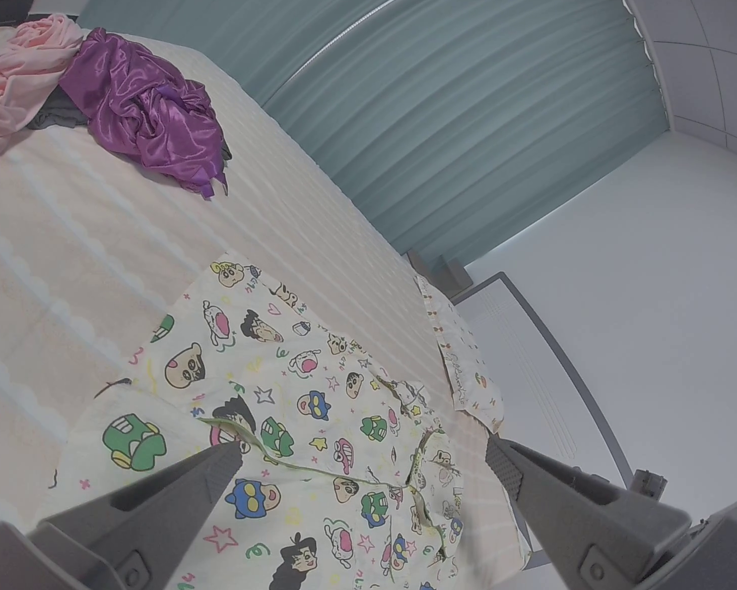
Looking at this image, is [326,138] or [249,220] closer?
[249,220]

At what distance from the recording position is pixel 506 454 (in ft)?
0.242

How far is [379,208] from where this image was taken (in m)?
1.629

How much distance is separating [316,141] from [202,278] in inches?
53.30

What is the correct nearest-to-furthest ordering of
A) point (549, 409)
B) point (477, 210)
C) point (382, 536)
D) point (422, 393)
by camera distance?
point (382, 536) → point (422, 393) → point (549, 409) → point (477, 210)

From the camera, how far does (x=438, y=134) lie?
1.370 m

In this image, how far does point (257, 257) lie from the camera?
407 millimetres

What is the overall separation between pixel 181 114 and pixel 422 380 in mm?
774

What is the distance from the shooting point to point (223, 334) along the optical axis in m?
0.268

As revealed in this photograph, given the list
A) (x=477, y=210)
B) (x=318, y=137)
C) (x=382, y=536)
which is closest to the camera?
(x=382, y=536)

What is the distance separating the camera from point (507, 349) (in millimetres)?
1217

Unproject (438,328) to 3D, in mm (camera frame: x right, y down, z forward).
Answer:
(299, 139, 1093)

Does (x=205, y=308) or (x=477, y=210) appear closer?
(x=205, y=308)

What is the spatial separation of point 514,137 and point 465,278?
97.8 centimetres

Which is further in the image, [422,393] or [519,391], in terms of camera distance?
[519,391]

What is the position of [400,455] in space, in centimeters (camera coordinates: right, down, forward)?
(5.6, 27.1, 39.3)

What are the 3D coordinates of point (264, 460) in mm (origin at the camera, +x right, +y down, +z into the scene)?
(-101, 159, 211)

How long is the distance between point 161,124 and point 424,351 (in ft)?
2.805

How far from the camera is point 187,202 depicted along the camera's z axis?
33.7cm

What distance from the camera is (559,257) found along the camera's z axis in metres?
1.396

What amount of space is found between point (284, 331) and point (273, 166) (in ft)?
1.948

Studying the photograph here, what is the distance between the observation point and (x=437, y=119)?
51.83 inches

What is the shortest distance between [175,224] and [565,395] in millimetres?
1346
